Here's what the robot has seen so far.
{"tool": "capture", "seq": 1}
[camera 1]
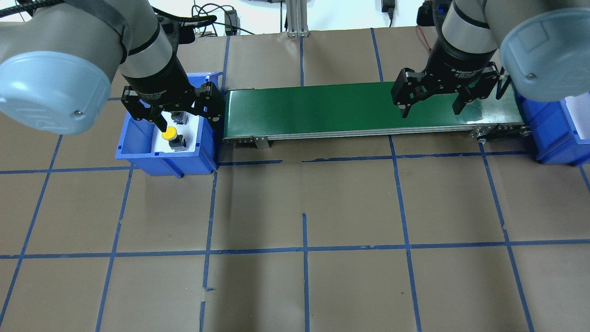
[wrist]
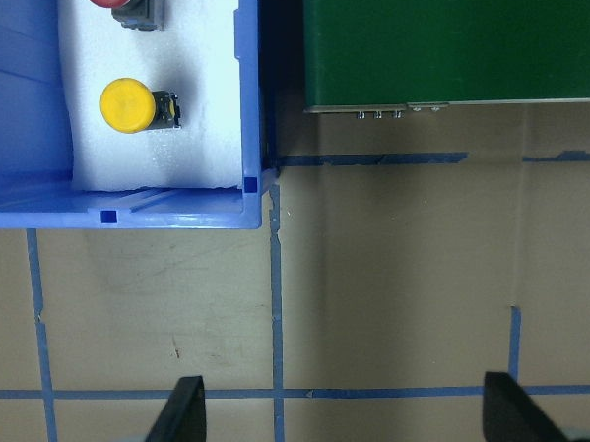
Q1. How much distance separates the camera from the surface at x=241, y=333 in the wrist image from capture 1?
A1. 46.3 cm

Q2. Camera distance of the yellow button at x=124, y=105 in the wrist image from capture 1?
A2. 32.6 cm

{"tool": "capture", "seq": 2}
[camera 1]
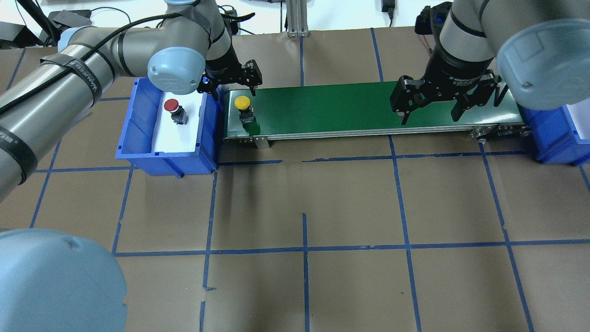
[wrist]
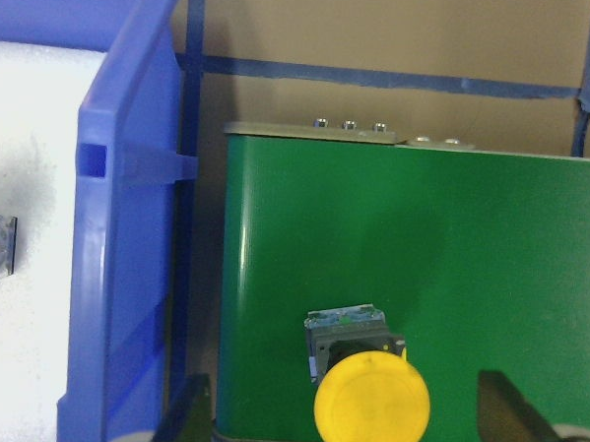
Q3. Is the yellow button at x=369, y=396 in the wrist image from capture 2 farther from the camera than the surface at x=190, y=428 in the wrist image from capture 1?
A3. Yes

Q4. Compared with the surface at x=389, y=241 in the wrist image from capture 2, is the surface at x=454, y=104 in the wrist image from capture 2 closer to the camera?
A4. No

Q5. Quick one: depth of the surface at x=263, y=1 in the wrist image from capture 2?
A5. 27.5 cm

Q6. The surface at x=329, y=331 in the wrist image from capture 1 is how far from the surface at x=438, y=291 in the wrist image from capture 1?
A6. 11.6 cm

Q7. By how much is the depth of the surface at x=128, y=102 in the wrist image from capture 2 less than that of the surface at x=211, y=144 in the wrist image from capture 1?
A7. 24.2 cm

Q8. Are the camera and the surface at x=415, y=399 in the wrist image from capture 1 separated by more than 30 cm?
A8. Yes

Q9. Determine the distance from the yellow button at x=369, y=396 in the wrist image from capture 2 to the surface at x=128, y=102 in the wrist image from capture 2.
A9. 13.2 cm

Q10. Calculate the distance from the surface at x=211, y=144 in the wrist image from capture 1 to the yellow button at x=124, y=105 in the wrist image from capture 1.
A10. 9.2 cm

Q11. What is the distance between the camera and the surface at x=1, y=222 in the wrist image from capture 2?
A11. 24.8 cm

